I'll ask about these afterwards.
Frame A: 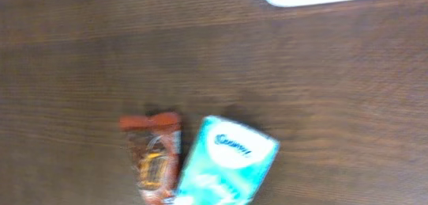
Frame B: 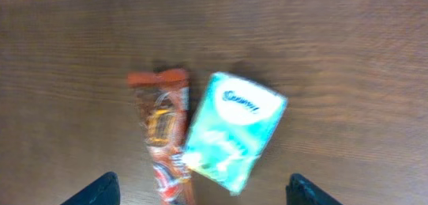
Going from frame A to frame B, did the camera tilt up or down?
Down

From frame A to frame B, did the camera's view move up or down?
Down

